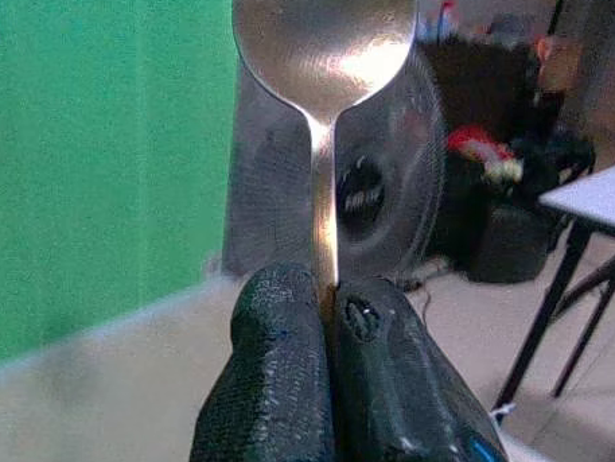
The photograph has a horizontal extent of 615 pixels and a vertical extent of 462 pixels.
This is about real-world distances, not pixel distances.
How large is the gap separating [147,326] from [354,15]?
0.375 m

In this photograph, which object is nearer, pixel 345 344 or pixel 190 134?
pixel 345 344

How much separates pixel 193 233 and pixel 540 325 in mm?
713

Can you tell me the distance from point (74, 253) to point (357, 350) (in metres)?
0.355

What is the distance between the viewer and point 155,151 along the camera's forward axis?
0.403 m

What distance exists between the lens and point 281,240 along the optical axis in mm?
659

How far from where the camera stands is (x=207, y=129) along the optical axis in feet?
1.423

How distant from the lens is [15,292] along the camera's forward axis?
1.168ft

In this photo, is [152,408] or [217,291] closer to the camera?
[152,408]

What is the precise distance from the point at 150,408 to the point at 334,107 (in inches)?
12.19

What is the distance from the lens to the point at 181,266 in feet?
1.537

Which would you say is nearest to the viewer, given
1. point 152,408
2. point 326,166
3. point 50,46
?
point 326,166

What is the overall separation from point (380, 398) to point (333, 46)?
0.082m

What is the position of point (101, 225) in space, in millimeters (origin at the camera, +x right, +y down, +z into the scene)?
(-149, -4, 391)

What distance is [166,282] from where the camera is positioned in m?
0.461

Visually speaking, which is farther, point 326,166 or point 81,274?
point 81,274

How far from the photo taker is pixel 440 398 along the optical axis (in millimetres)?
63

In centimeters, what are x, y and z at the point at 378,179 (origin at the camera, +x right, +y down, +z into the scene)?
(9.2, -6.6, 72.4)

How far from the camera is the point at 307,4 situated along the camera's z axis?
0.396 ft

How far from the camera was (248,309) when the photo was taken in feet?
0.247

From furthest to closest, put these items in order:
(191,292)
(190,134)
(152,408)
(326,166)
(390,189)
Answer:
(390,189) → (191,292) → (190,134) → (152,408) → (326,166)

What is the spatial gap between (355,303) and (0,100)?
30.3 cm

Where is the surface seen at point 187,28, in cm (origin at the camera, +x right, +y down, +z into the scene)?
(-8.4, -14.1, 38.4)
